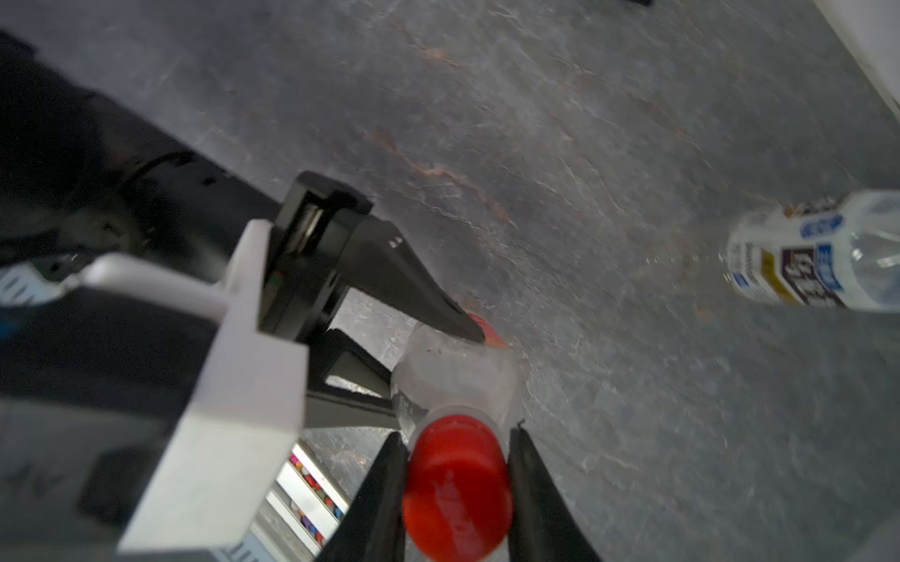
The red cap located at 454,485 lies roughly 2.2 centimetres from the fingertips.
